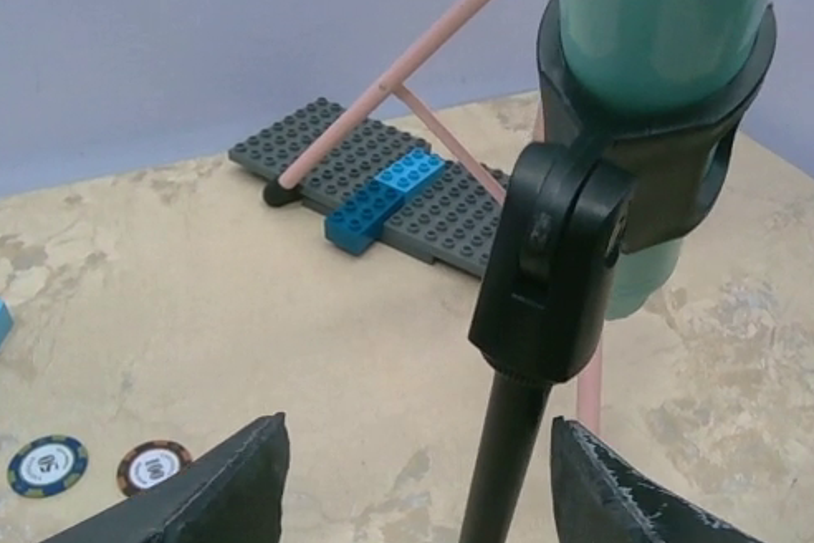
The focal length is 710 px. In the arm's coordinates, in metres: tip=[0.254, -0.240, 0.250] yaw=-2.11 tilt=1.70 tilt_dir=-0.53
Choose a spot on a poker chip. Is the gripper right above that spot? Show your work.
Poker chip: at (48, 466)
Where the gripper would land: below the image
Gap right in the image ≈ -0.194 m
Gap up in the image ≈ 0.146 m
Image right, in the arm's axes = (cos(yaw), sin(yaw)) = (cos(-2.11), sin(-2.11)) = (-0.513, -0.858)
Image up, in the arm's axes = (-sin(yaw), cos(yaw)) = (0.858, -0.513)
Move = gap right × image right + gap up × image up = -0.194 × (-0.513, -0.858) + 0.146 × (0.858, -0.513) = (0.225, 0.092) m
New position = tip + move = (0.254, -0.240) + (0.225, 0.092) = (0.479, -0.148) m
Length of the move = √(0.225² + 0.092²) = 0.243 m
Lined up (within 0.02 m)? 0.243 ≥ 0.02, so no
